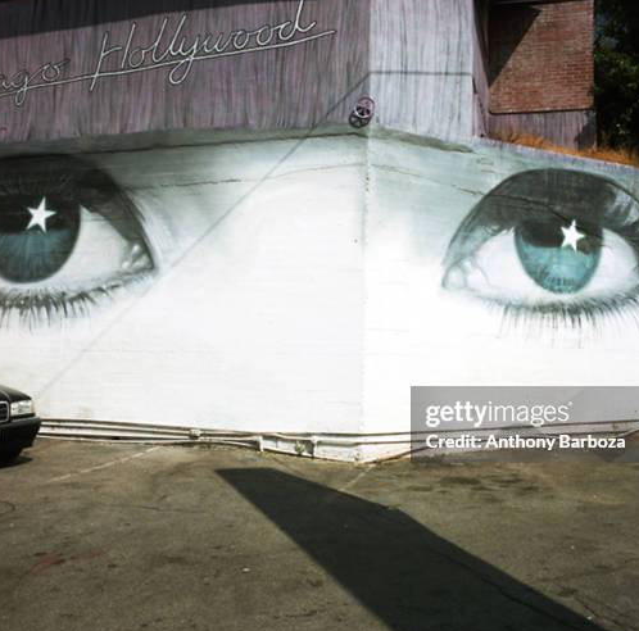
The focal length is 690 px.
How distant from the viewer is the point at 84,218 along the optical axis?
9.99m

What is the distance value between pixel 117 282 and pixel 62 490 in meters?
3.37

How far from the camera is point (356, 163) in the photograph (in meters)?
8.49

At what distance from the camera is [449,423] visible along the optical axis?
8.98 meters

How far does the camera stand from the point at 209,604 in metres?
4.30

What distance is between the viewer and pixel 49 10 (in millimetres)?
10310

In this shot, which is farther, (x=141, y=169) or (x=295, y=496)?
(x=141, y=169)

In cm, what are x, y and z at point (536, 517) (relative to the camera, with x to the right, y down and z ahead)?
(192, 178, 606)

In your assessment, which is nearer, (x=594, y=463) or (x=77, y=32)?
(x=594, y=463)

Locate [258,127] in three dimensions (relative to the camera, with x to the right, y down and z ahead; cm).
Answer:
(-80, -248, 905)

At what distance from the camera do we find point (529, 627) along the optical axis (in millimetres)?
3868

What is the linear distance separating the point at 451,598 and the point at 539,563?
0.95 meters

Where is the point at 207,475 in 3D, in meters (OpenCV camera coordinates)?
(-1.24, 1.76, 7.70)

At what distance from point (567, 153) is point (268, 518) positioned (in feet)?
24.7

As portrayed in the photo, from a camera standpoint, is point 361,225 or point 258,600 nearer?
point 258,600

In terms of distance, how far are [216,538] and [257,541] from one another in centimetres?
36

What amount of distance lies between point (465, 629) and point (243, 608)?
1324 mm

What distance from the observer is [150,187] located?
9.58m

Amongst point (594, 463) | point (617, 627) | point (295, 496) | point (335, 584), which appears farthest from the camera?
point (594, 463)

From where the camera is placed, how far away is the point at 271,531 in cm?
571

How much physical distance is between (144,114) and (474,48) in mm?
4781

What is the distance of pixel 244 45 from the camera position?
923cm

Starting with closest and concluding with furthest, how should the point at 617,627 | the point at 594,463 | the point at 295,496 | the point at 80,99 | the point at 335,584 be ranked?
the point at 617,627
the point at 335,584
the point at 295,496
the point at 594,463
the point at 80,99
